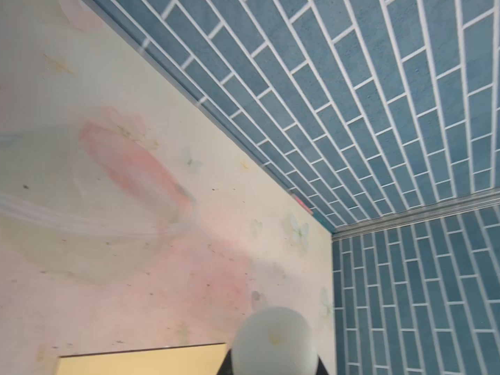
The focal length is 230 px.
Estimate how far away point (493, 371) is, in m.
0.528
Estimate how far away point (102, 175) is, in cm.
30.9
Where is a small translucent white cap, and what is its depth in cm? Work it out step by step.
Position in the image: (275, 357)
Edge pixels: (232, 346), (318, 361)
Span in pixels = √((318 - 232)² + (361 - 346)²) = 87 px
True span ≈ 2.4 cm
Distance from the camera = focal length × true span / span in pixels = 230 × 2.4 / 87 = 6.3 cm
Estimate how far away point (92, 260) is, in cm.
28.0
